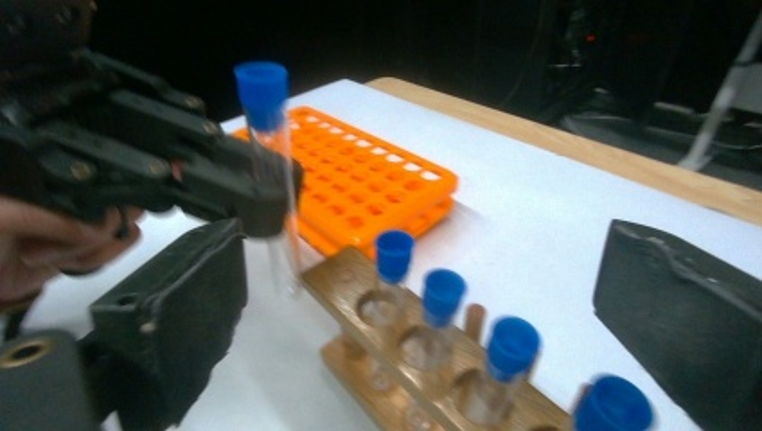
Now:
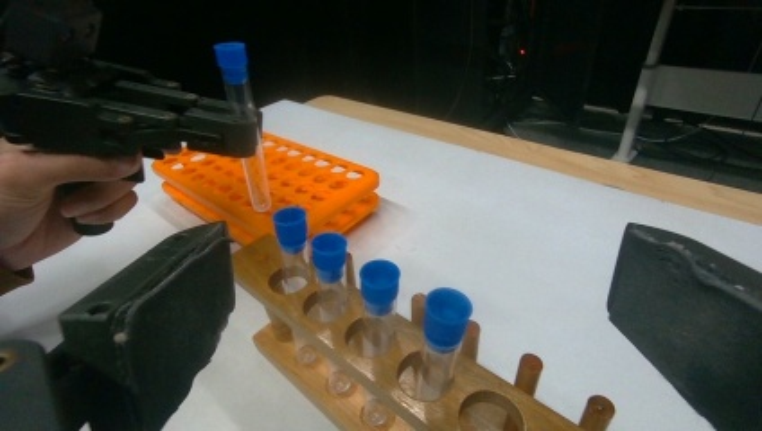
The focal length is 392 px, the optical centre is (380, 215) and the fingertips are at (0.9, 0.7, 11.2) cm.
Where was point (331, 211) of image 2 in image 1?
[407, 215]
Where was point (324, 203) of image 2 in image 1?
[400, 206]
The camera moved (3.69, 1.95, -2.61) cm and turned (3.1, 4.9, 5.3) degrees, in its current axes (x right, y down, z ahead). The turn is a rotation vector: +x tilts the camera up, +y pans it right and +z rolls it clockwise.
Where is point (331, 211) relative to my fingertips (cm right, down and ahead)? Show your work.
Match in image 1: (407, 215)
Lens distortion: small
Corrected for the turn = (407, 215) rotated by (-3.1, -4.9, -5.3) degrees = (374, 235)
Disparity in x = 374 − 331 = 43 px
Pixels from centre = 374 − 380 = -6 px
Depth = (focal length × move right − pixels from centre × move ahead) ÷ disparity = (392 × 3.69 − (-6) × (-2.61)) ÷ 43 = (1446.48 − 15.66) ÷ 43 = 1430.82 ÷ 43 = 33.3 cm
Right of the camera = (x − centre x) × depth ÷ focal length = (331 − 380) × 33.3 ÷ 392 = -4.2 cm
Down from the camera = (y − centre y) × depth ÷ focal length = (211 − 215) × 33.3 ÷ 392 = -0.3 cm
From the fingertips = (right, down, depth) − fingertips = (-4.2, -0.3, 33.3) − (0.9, 0.7, 11.2) = (-5.1, -1.0, 22.1) cm
Between the fingers? no
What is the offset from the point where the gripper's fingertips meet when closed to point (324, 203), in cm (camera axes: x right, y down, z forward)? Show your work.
Match in image 1: (400, 206)
Lens distortion: small
Corrected for the turn = (400, 206) rotated by (-3.1, -4.9, -5.3) degrees = (367, 227)
Disparity in x = 367 − 324 = 43 px
Pixels from centre = 367 − 380 = -13 px
Depth = (focal length × move right − pixels from centre × move ahead) ÷ disparity = (392 × 3.69 − (-13) × (-2.61)) ÷ 43 = (1446.48 − 33.93) ÷ 43 = 1412.55 ÷ 43 = 32.9 cm
Right of the camera = (x − centre x) × depth ÷ focal length = (324 − 380) × 32.9 ÷ 392 = -4.7 cm
Down from the camera = (y − centre y) × depth ÷ focal length = (203 − 215) × 32.9 ÷ 392 = -1.0 cm
From the fingertips = (right, down, depth) − fingertips = (-4.7, -1.0, 32.9) − (0.9, 0.7, 11.2) = (-5.6, -1.7, 21.7) cm
Between the fingers? no
